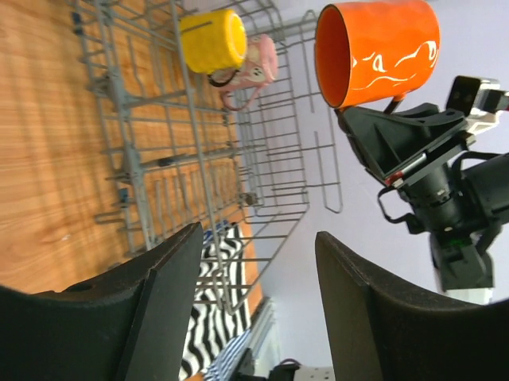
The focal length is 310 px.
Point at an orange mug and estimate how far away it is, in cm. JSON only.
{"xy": [377, 48], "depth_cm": 25.0}
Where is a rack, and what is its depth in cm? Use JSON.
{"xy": [239, 168], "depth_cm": 76.5}
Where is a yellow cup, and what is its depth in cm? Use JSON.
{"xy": [215, 39], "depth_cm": 47.5}
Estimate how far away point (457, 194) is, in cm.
35.5
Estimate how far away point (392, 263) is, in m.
0.803
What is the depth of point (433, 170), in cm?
32.8
